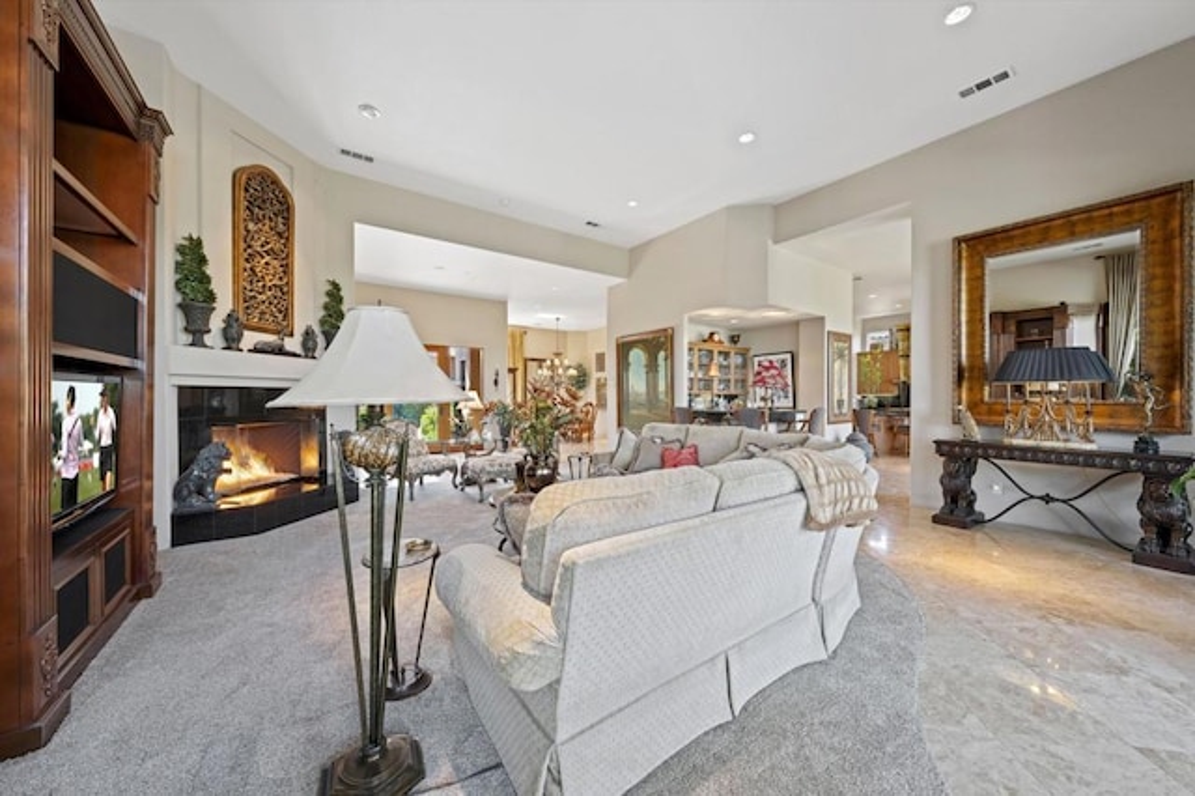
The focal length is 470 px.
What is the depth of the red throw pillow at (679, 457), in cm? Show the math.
Edges: (660, 457), (698, 455)
True size: about 33.7 cm
Size in pixels = sqrt((698 - 660)^2 + (457 - 455)^2) = 38 px
Depth = focal length * true size / size in pixels = 470 * 33.7 / 38 = 416.8 cm
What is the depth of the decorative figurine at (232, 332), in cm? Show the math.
Edges: (232, 309), (232, 350)
True size: about 36.1 cm
Size in pixels = 350 - 309 = 41 px
Depth = focal length * true size / size in pixels = 470 * 36.1 / 41 = 413.8 cm
